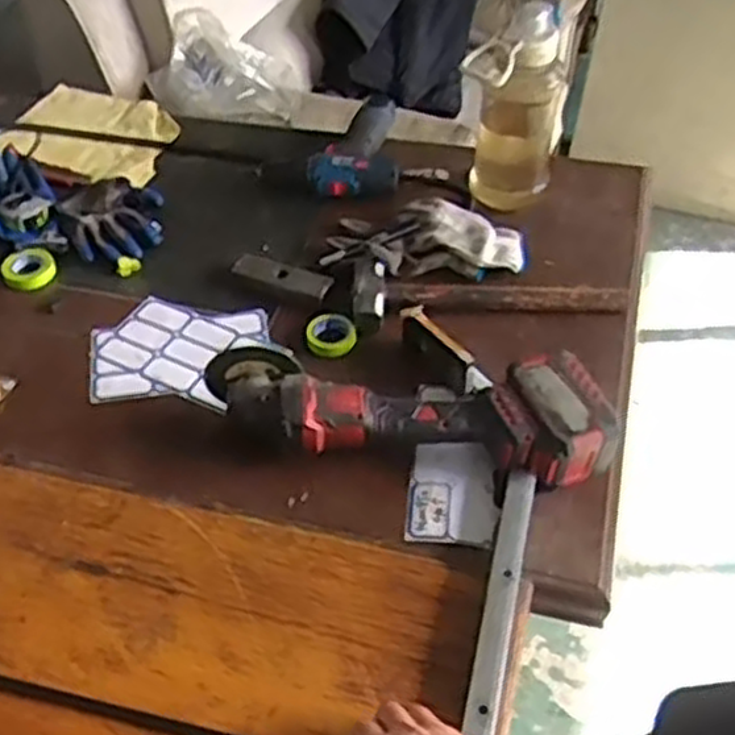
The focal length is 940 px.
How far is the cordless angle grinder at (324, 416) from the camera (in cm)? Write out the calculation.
Opposite edges: (226, 413), (618, 424)
True size ≈ 39.3 cm
Apparent size = √((618 - 226)² + (424 - 413)²) = 392 px
Distance = focal length · true size / apparent size = 940 · 39.3 / 392 = 94.2 cm
